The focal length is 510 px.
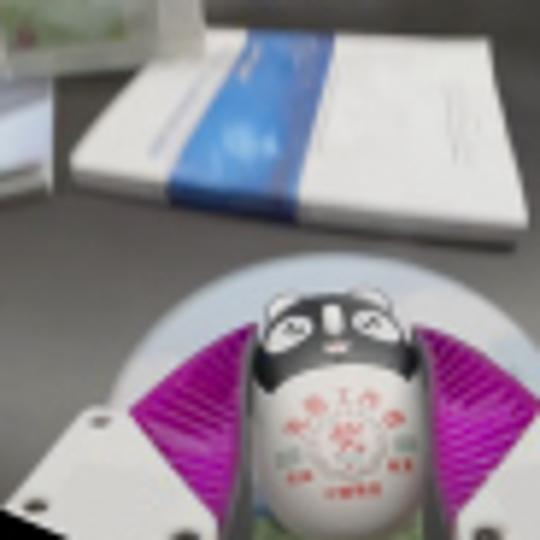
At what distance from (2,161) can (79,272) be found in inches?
4.94

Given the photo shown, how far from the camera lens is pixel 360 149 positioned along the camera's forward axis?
33.5cm

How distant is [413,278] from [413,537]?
0.151m

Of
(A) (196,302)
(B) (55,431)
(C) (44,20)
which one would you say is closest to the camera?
(B) (55,431)

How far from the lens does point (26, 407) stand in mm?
234

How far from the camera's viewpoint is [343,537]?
11.6 cm

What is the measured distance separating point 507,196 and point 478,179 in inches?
0.94

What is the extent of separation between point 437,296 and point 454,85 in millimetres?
208

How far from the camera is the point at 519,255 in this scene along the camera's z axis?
0.296 meters

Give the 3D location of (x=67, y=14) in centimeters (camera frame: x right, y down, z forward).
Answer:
(-19.2, -21.8, 40.0)

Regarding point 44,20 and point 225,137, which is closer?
point 225,137

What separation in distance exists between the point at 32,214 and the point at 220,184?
13.6 centimetres

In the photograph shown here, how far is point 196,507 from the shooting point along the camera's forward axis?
0.263ft

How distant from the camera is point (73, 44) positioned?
1.380 ft

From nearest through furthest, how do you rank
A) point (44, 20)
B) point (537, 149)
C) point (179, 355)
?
point (179, 355) → point (537, 149) → point (44, 20)

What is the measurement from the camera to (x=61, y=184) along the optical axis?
1.149ft

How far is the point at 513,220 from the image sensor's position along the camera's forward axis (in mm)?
290

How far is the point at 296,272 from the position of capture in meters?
0.294

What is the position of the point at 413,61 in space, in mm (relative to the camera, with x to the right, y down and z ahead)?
(127, -181, 413)

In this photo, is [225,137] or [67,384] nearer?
[67,384]

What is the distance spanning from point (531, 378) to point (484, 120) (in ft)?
0.690

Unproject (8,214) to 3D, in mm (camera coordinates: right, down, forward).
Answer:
(-184, -28, 327)

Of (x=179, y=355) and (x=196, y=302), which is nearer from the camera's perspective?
(x=179, y=355)
